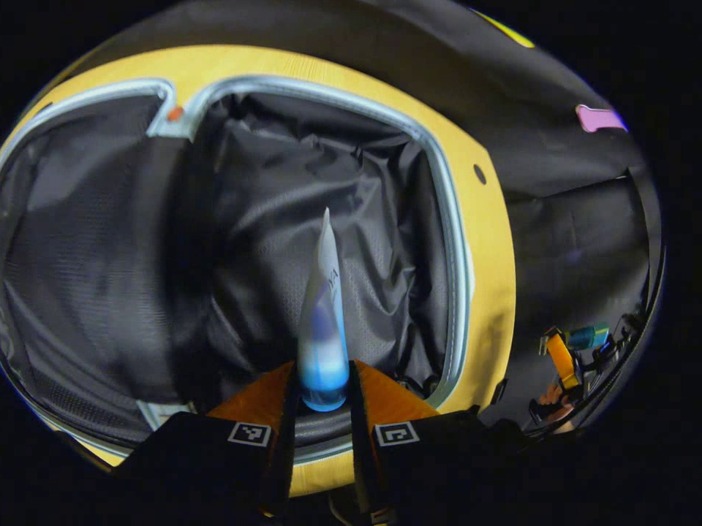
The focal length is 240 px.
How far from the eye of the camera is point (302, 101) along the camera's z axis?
0.156m

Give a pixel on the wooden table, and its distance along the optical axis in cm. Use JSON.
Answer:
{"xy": [491, 240], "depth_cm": 41.3}

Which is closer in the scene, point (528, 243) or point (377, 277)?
point (377, 277)

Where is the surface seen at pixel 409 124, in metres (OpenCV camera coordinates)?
(0.065, -0.162, 0.195)

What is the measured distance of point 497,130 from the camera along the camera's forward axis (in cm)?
39.7

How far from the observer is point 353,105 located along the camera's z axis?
0.170 m

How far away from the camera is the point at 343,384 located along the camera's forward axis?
106 millimetres

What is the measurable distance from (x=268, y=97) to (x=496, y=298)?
0.523 meters

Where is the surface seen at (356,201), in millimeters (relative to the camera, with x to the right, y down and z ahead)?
(6, -71, 227)

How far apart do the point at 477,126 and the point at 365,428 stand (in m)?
0.635

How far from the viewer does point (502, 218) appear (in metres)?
0.471

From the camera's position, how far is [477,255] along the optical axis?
1.227 feet

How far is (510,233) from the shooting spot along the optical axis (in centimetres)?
48.9

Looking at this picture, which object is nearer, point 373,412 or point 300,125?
point 373,412

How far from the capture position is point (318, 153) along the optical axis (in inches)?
8.36

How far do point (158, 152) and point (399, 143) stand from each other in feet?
0.746

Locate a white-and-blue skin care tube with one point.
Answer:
(325,321)

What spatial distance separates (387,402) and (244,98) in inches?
10.37

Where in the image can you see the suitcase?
(213,240)

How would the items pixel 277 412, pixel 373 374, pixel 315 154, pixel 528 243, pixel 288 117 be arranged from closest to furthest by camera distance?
pixel 277 412 → pixel 373 374 → pixel 288 117 → pixel 315 154 → pixel 528 243
